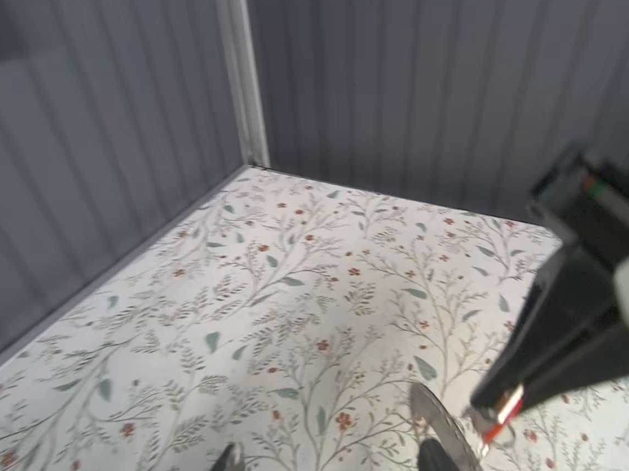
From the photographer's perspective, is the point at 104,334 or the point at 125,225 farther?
the point at 125,225

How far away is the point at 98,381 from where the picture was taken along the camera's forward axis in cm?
41.9

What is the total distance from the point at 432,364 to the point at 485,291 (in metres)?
0.140

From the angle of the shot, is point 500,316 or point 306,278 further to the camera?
point 306,278

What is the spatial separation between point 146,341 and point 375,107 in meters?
0.517

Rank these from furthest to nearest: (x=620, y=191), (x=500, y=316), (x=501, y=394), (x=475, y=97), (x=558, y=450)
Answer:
1. (x=475, y=97)
2. (x=500, y=316)
3. (x=558, y=450)
4. (x=501, y=394)
5. (x=620, y=191)

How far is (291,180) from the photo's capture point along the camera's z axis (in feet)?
2.462

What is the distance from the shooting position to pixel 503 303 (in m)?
0.469

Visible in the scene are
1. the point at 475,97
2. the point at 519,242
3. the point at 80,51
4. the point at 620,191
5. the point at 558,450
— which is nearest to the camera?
the point at 620,191

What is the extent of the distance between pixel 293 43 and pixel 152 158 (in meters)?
0.319

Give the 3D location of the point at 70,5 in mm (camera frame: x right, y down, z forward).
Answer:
(-297, -263, 478)

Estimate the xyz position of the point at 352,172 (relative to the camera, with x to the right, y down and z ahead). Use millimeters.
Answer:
(82, -122, 782)

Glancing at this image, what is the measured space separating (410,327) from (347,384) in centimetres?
10.6

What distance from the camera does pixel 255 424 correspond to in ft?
1.209

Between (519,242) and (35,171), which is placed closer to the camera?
(35,171)

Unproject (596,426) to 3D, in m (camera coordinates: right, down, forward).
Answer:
(0.272, 0.172, 0.339)

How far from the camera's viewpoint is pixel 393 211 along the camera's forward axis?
2.118 ft

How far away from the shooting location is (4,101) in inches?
17.25

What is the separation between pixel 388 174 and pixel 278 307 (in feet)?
1.252

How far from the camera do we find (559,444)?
330 millimetres

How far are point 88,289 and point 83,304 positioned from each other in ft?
0.148

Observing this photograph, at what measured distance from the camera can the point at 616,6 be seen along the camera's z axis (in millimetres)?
468

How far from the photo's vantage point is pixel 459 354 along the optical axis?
0.413 m
